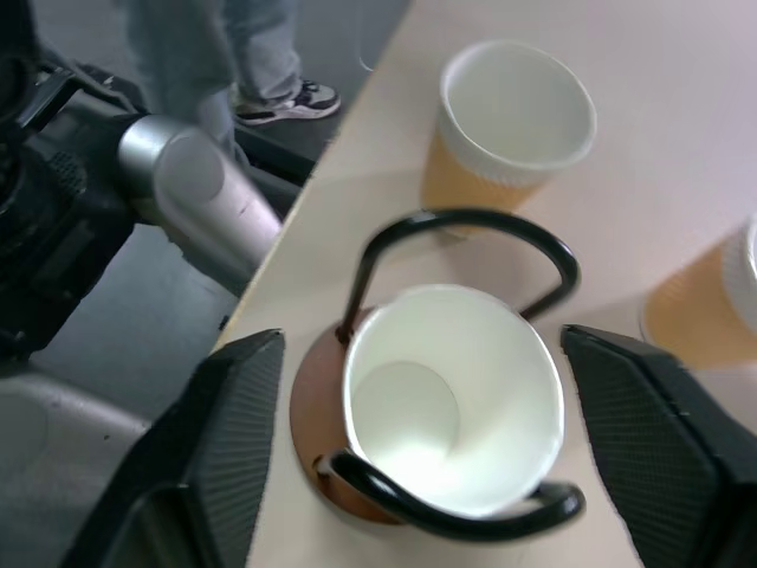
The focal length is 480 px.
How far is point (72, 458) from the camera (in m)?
0.351
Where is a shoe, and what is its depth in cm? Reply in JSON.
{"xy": [316, 101], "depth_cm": 128.4}
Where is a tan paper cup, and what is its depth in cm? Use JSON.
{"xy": [516, 121], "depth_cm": 25.7}
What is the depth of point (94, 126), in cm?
38.1
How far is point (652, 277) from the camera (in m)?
0.297
